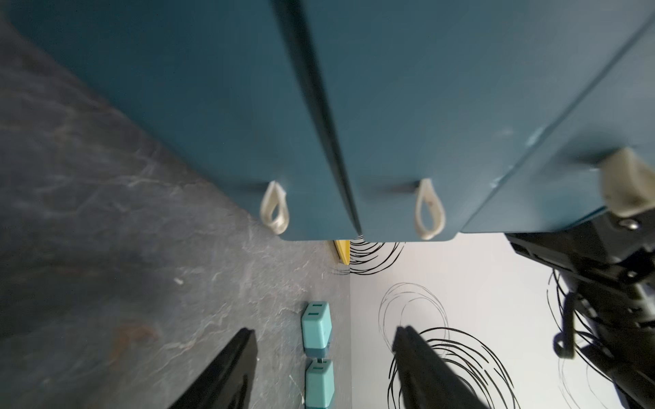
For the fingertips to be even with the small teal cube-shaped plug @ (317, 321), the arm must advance 109 mm.
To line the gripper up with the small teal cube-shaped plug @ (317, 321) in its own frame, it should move 9 mm to the left and 130 mm down.
